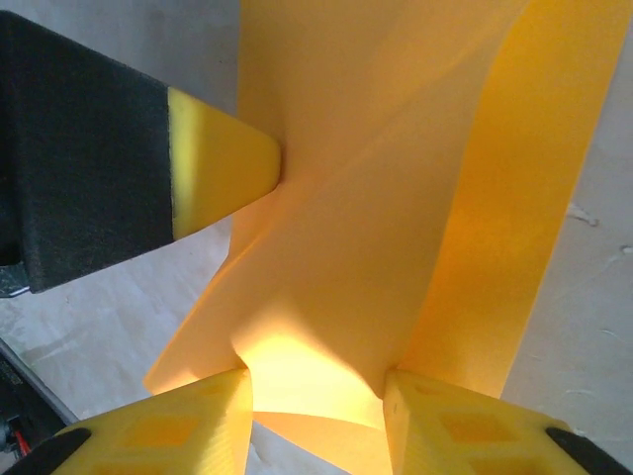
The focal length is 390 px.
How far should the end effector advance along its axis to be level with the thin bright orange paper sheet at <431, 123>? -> roughly 26 mm
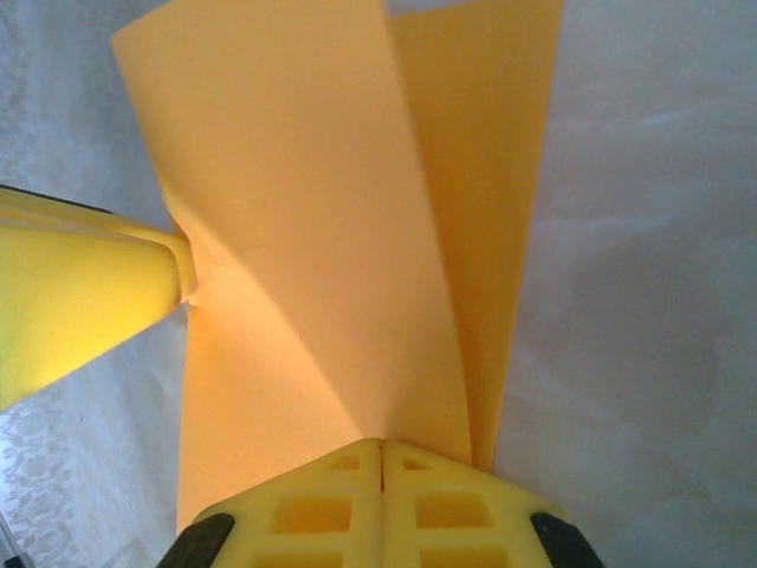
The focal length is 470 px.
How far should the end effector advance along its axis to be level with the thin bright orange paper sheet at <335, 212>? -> roughly 23 mm
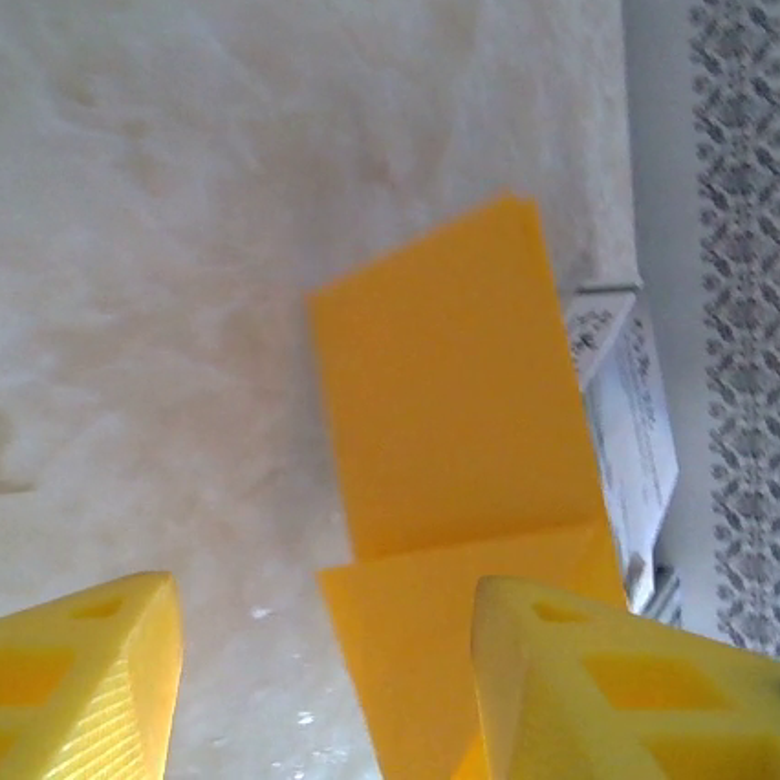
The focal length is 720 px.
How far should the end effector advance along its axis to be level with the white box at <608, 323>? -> roughly 353 mm
